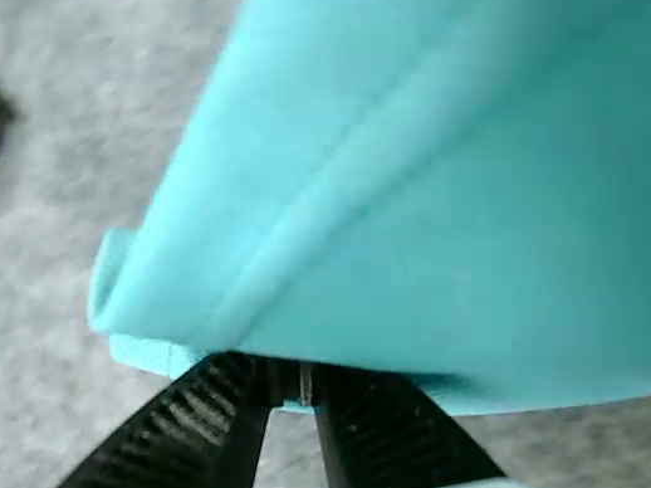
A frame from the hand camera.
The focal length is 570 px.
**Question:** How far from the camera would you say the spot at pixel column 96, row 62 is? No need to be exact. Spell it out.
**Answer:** Eighty-eight millimetres.

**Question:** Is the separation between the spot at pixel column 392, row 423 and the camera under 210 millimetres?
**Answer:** Yes.

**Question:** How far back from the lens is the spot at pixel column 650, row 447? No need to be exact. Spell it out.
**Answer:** One hundred nine millimetres.

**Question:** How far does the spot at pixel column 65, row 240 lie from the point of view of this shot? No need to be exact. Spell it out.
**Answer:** Ninety-eight millimetres.

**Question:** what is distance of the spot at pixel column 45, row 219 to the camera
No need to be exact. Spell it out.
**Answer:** Ninety-seven millimetres.

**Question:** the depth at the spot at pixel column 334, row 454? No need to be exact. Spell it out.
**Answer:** Ninety-two millimetres.

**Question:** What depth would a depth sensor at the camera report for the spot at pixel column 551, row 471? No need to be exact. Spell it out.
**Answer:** One hundred eleven millimetres.

